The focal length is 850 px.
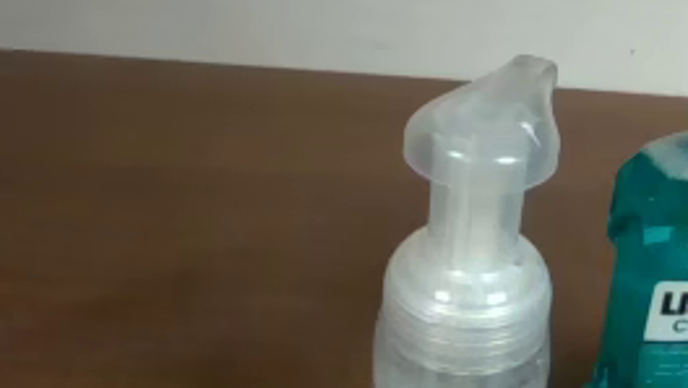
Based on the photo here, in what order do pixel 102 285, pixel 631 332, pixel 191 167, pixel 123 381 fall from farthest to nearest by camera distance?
pixel 191 167, pixel 102 285, pixel 123 381, pixel 631 332

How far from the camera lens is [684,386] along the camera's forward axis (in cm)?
27.3

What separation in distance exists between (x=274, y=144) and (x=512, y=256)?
0.353 meters

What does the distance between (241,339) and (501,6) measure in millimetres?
323

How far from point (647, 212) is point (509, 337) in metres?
0.077

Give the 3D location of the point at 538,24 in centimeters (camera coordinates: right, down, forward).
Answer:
(13.9, -12.1, 59.1)

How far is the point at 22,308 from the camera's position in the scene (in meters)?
0.404

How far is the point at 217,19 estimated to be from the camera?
2.043 feet

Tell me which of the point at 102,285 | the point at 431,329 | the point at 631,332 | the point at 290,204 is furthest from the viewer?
the point at 290,204

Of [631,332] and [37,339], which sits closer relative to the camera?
[631,332]

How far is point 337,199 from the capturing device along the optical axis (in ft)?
1.571

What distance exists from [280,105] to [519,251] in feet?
1.307

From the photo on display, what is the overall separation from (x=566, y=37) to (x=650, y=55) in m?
0.064

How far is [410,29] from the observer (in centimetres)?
60.7

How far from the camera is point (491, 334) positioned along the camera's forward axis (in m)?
0.192

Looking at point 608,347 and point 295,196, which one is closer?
point 608,347

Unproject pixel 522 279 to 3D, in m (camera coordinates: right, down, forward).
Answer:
(0.042, 0.020, 0.196)

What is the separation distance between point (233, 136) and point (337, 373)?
0.729 ft

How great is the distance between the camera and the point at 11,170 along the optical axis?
1.669 ft

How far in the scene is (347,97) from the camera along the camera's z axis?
59.4cm

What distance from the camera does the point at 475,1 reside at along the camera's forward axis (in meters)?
0.589

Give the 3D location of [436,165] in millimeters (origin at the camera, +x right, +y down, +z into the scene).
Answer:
(21, -6, 185)

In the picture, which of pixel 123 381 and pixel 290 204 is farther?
pixel 290 204
